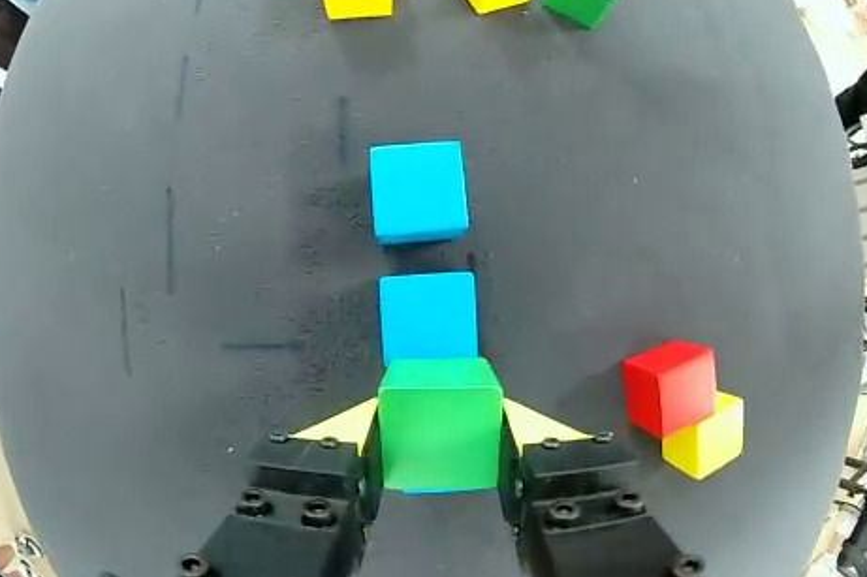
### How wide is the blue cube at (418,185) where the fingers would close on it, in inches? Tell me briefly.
About 1.2 in.

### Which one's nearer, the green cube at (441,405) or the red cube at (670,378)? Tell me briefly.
Should be the green cube.

